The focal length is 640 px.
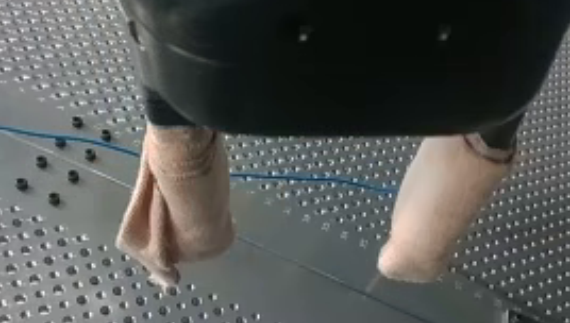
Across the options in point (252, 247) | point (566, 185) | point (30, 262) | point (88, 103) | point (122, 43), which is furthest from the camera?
point (566, 185)

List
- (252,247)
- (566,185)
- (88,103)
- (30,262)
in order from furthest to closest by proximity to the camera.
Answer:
(566,185)
(88,103)
(252,247)
(30,262)

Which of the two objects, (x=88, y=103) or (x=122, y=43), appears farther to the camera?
(x=122, y=43)

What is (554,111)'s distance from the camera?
860 mm

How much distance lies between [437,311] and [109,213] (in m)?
0.307

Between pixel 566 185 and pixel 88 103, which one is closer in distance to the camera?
pixel 88 103

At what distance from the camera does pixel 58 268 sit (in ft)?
1.671

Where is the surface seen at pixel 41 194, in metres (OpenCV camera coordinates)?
(-0.209, 0.028, 0.552)

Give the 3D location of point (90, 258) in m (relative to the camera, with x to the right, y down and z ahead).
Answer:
(-0.159, 0.079, 0.524)

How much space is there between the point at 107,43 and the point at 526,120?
51.9 centimetres

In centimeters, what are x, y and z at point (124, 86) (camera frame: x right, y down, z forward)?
(-16.5, -7.7, 66.9)

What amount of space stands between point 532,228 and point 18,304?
51.7 centimetres

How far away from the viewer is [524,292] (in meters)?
0.633

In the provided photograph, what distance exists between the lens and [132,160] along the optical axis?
23.84 inches

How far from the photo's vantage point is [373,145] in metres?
0.716

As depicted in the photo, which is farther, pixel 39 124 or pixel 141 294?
pixel 39 124

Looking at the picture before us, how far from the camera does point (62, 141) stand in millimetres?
595

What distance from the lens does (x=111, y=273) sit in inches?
20.50

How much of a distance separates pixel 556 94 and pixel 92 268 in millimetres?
667

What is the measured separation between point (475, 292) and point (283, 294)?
0.194 metres

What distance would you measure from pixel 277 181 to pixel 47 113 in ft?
0.749

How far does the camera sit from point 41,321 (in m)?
0.477

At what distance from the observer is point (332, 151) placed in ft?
2.268
